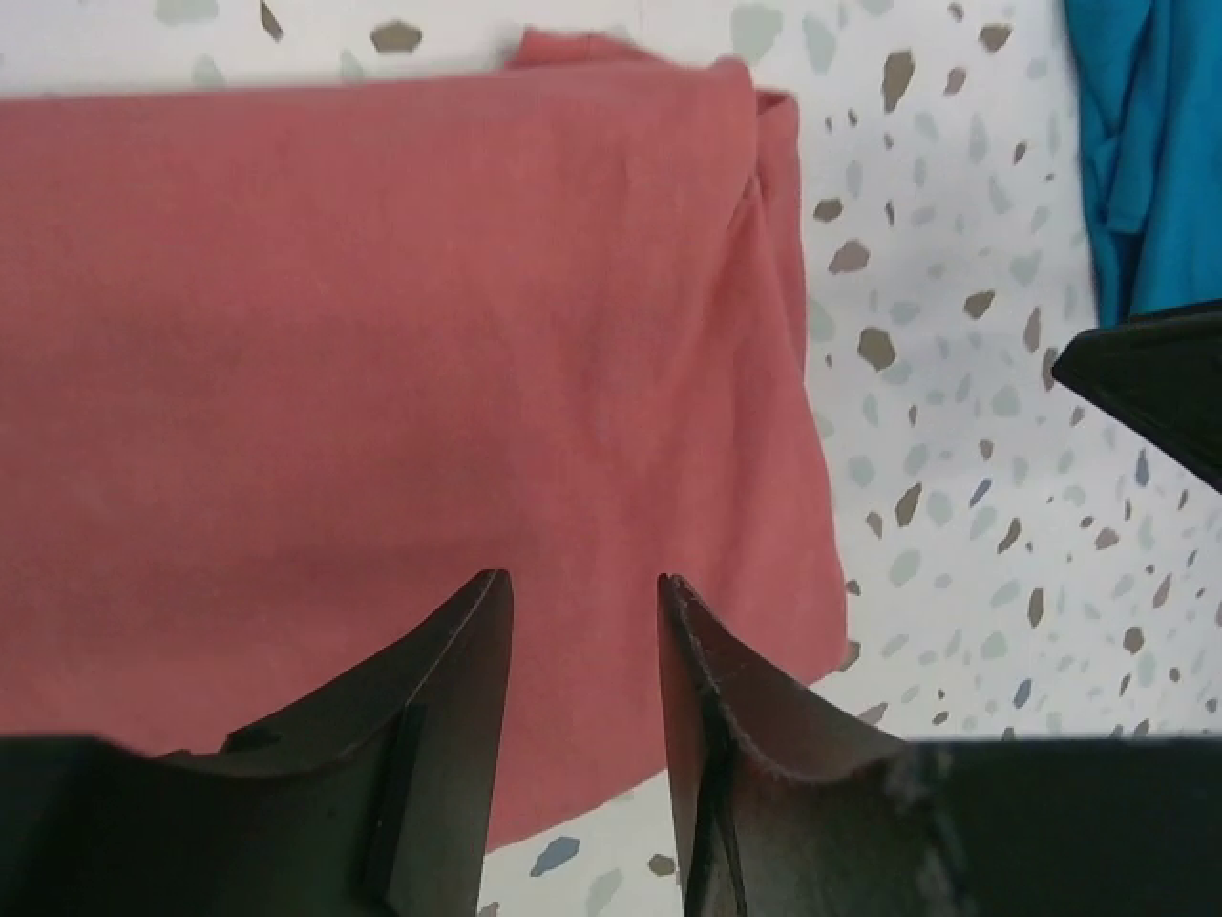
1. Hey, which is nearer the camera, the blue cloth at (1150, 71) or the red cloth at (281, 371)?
The red cloth.
